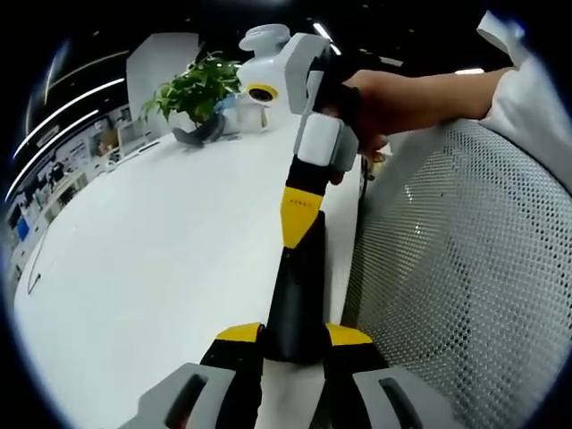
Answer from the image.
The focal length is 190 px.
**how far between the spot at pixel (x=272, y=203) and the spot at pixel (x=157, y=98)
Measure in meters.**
approximately 0.623 m

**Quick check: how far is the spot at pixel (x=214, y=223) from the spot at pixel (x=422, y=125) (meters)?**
approximately 0.252 m

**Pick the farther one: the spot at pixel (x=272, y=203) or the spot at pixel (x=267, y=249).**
the spot at pixel (x=272, y=203)

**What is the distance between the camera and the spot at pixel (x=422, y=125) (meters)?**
approximately 0.132 m

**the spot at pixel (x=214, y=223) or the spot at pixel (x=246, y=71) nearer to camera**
the spot at pixel (x=246, y=71)

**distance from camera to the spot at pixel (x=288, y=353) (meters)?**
approximately 0.097 m

